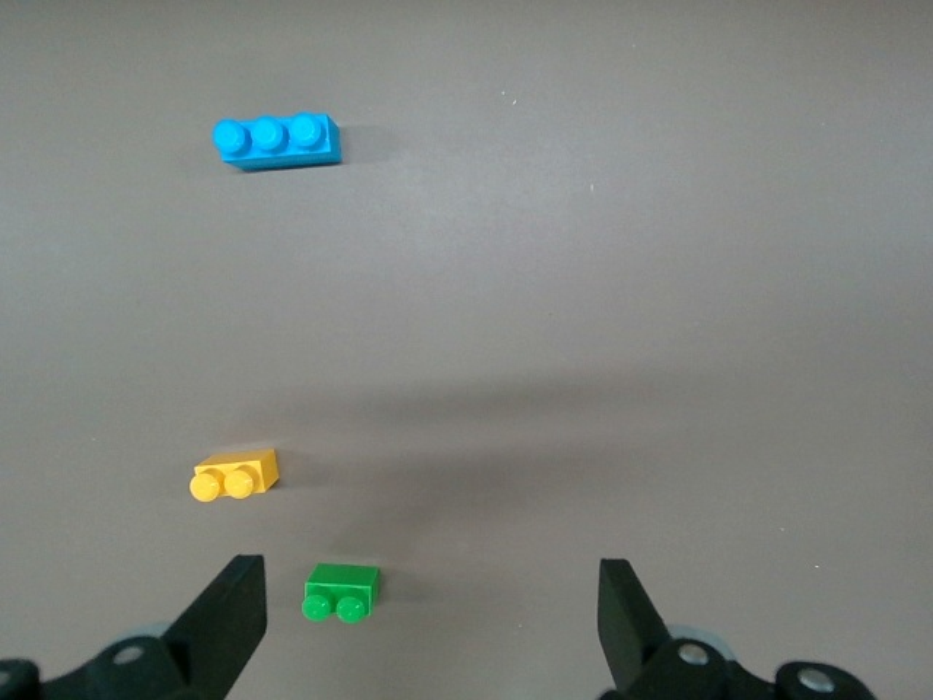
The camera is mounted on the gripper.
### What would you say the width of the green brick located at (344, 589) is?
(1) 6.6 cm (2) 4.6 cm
1

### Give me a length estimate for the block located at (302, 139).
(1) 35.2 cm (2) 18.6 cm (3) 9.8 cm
3

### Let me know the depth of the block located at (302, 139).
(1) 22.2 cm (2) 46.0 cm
2

